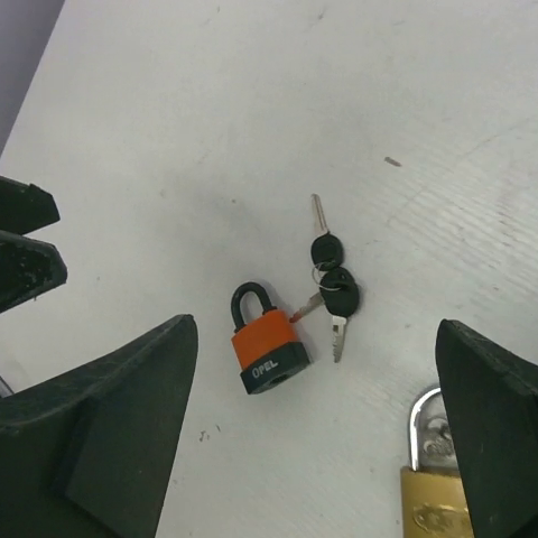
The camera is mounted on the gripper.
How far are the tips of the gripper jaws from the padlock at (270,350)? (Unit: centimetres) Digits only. 17.1
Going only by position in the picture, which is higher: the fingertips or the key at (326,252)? the key at (326,252)
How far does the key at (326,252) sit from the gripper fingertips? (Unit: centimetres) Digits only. 17.5
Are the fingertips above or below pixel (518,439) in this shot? above
